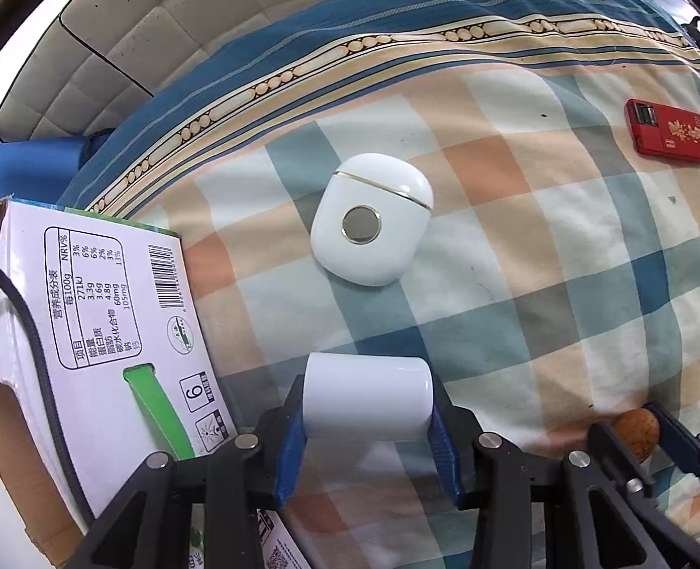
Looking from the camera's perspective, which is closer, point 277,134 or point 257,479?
point 257,479

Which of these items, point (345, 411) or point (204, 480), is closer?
point (204, 480)

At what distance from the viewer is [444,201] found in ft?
0.412

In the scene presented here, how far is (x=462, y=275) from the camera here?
125 mm

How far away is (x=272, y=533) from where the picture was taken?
0.412ft

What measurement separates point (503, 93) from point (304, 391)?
157 mm

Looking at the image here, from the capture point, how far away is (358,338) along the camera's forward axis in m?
0.135

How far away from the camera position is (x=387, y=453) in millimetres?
130

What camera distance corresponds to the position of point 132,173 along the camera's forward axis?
0.531 ft

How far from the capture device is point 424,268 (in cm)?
12.8

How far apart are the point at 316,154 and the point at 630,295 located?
0.556 ft

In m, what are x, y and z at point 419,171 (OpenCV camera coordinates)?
(0.030, -0.050, 0.127)

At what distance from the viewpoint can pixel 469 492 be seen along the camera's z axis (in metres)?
0.059

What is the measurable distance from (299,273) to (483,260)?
82 mm

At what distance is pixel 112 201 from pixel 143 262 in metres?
0.099

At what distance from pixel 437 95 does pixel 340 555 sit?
25.8 cm

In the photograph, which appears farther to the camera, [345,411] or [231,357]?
[231,357]

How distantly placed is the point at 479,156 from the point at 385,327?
0.288 feet

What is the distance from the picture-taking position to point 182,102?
0.152 metres

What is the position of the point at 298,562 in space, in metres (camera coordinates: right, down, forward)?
(-0.035, 0.167, 0.129)

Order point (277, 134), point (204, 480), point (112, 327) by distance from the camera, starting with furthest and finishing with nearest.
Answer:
point (277, 134) → point (112, 327) → point (204, 480)

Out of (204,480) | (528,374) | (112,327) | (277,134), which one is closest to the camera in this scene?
(204,480)

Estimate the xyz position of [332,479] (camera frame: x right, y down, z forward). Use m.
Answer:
(-0.010, 0.099, 0.135)
